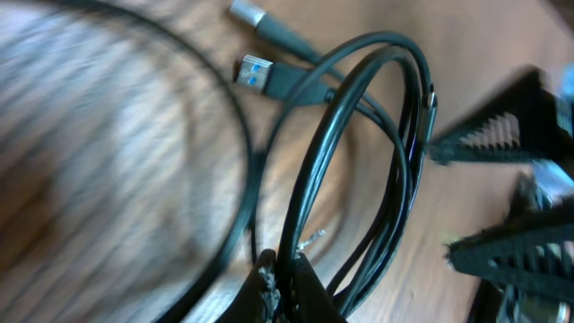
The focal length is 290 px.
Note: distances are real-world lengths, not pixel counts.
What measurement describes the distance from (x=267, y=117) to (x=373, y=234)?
90 mm

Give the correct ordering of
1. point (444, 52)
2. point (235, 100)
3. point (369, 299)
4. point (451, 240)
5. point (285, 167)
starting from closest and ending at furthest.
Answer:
point (235, 100)
point (285, 167)
point (369, 299)
point (444, 52)
point (451, 240)

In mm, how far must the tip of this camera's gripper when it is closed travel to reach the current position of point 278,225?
55

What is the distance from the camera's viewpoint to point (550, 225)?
0.11 meters

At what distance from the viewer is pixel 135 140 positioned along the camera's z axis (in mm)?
103

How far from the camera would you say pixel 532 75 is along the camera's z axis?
0.585 ft

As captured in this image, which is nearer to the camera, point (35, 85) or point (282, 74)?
point (35, 85)

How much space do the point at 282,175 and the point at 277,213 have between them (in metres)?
0.02

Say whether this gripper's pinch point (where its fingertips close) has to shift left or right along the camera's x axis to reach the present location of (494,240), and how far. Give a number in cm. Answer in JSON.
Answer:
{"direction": "right", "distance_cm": 8.6}

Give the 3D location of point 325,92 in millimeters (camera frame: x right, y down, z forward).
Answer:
(19, -36, 150)

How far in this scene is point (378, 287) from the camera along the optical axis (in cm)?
22.0

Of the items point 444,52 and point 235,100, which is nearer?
point 235,100

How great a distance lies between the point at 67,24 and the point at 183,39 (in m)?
0.04

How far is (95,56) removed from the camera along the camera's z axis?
0.09 metres

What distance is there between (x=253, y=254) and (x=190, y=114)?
7.1 centimetres

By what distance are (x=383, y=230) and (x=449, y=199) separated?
0.16 metres

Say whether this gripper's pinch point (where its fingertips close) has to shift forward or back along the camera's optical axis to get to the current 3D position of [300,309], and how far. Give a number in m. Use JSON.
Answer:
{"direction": "back", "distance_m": 0.036}

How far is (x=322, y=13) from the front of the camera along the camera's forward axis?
0.15m

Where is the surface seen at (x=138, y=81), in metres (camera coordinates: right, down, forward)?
(-0.052, -0.028, 0.102)

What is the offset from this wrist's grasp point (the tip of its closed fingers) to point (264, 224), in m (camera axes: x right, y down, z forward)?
(-0.011, -0.003, 0.049)

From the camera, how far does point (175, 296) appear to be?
0.390ft

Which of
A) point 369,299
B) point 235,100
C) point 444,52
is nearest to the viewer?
point 235,100

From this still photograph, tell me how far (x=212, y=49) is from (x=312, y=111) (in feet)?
0.20

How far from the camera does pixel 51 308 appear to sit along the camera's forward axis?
3.67 inches

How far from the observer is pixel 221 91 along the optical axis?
0.12 meters

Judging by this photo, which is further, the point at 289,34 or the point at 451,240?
the point at 451,240

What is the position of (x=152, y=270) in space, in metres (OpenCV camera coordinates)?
(-0.053, 0.042, 0.112)
